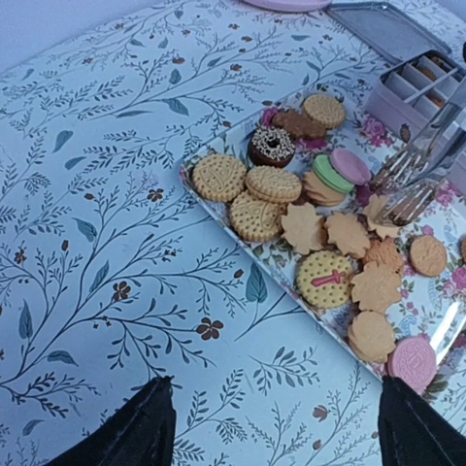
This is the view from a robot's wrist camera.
Which half of the photo should I crop off to keep the cookies, right or left?
left
Pulling the cookies toward the side edge of the photo it's closest to: left or right?
right
